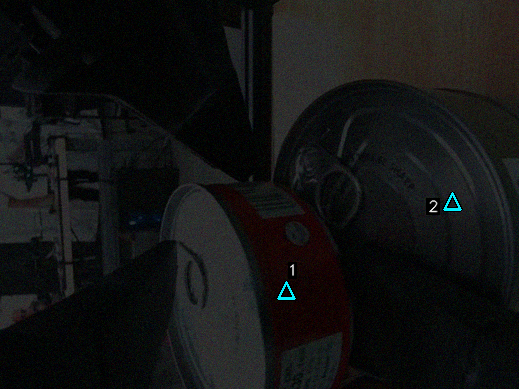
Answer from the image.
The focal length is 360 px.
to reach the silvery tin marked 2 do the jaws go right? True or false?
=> True
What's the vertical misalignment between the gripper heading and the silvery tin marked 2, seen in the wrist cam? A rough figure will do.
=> In the end effector frame, the vertical misalignment between the approach axis and the silvery tin marked 2 is 27 millimeters up.
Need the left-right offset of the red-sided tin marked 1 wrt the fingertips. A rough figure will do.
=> Relative to the jaws, the side-to-side position of the red-sided tin marked 1 is 3 millimeters right.
